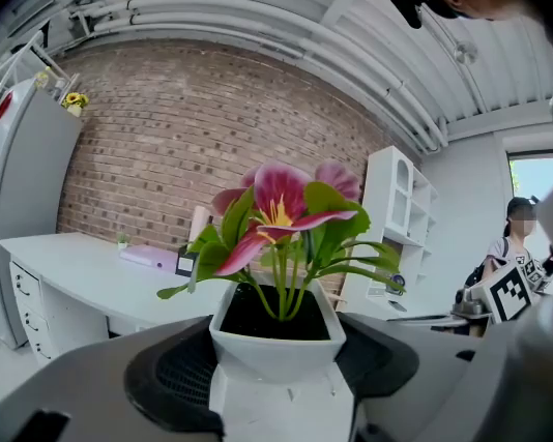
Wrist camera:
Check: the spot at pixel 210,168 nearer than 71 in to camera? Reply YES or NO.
YES.
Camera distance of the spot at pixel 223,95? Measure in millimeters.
963 mm.
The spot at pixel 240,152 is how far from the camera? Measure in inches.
39.2 in.
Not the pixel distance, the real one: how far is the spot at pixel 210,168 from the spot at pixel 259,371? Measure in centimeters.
105.0 cm.
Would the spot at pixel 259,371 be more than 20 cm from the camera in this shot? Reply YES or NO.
NO.
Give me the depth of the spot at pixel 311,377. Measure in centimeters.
7.8 cm.
